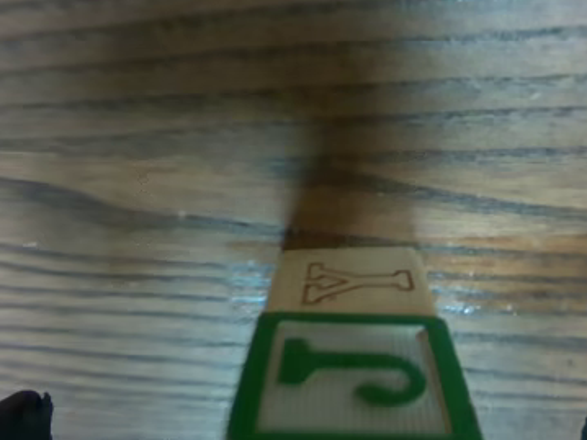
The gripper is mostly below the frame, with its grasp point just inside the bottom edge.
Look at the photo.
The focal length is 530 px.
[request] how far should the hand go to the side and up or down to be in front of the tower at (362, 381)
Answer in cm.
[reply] I'd say 0.4 cm to the right and 2.4 cm up.
